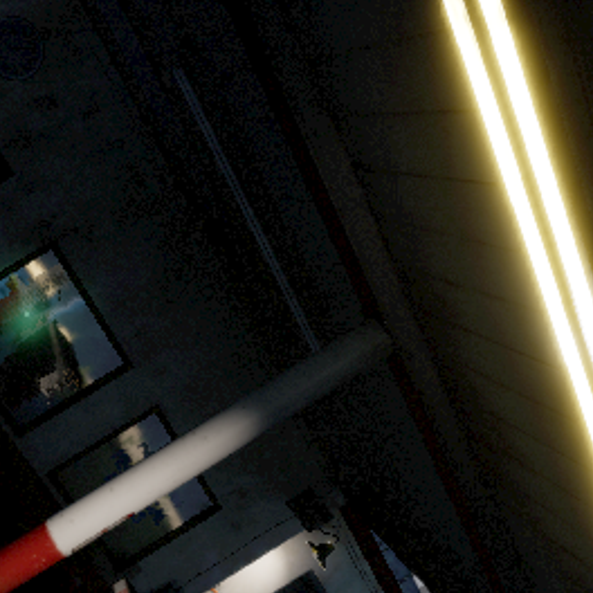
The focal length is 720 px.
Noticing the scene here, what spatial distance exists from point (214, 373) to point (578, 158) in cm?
646

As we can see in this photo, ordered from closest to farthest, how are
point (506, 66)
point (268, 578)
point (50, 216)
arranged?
1. point (506, 66)
2. point (50, 216)
3. point (268, 578)

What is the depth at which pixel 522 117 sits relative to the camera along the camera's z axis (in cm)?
252

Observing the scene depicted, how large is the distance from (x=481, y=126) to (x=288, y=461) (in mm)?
6795

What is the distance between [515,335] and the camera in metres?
3.82

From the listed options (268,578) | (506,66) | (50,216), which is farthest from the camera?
(268,578)

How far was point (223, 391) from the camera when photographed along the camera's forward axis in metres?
8.69

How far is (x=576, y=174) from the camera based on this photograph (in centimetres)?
260

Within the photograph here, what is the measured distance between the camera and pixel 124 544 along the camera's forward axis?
8677mm

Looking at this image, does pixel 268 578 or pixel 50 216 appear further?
pixel 268 578

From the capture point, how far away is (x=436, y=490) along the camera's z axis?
6.66m

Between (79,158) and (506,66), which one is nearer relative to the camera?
(506,66)

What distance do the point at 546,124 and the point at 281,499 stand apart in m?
7.55

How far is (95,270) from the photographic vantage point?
25.5 ft

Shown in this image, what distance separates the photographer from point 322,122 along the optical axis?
429 centimetres

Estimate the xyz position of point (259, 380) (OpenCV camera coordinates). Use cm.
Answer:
(-50, 106, 885)

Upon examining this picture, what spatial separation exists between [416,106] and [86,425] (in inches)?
236

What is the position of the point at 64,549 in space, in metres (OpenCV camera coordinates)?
(-1.47, 1.60, 4.24)

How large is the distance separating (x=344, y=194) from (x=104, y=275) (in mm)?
4179

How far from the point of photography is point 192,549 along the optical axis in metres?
9.00

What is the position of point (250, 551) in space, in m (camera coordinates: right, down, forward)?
(-0.64, 3.42, 9.34)

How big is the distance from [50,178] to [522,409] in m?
5.33
